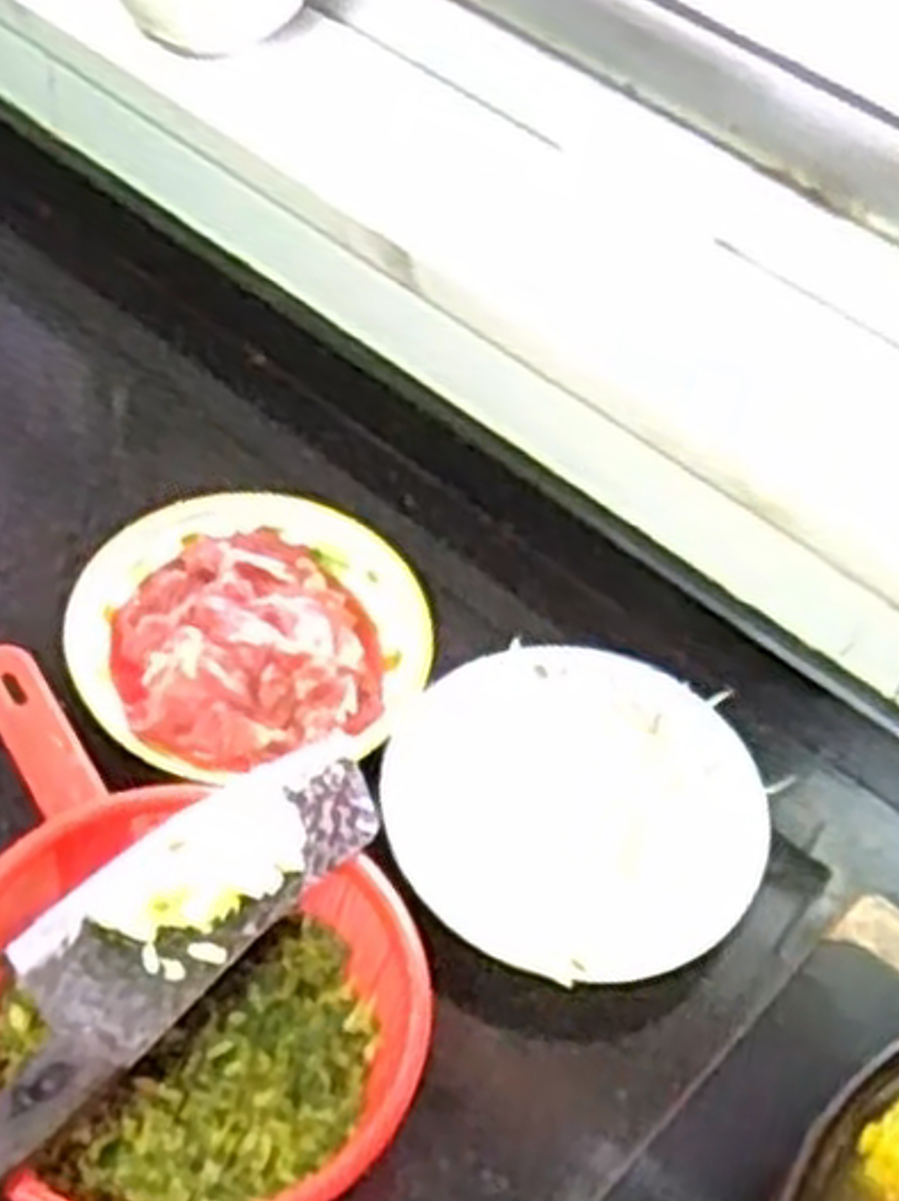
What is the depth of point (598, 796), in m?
0.739
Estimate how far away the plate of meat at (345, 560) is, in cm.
79.8
